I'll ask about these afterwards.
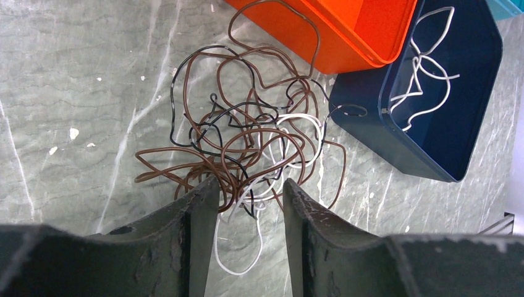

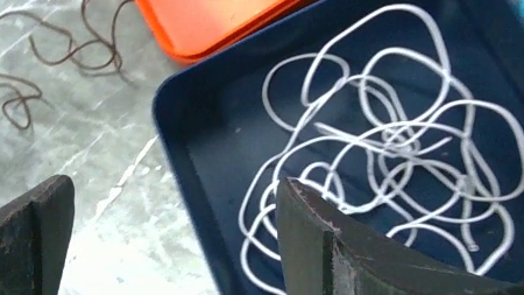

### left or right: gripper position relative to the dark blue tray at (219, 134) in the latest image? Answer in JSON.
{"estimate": "left"}

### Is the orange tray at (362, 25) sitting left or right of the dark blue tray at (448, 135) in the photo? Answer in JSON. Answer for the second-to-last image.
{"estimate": "left"}

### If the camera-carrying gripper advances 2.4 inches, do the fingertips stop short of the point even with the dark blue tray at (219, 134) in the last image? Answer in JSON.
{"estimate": true}

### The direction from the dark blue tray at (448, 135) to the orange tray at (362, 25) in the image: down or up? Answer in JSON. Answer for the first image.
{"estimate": "up"}

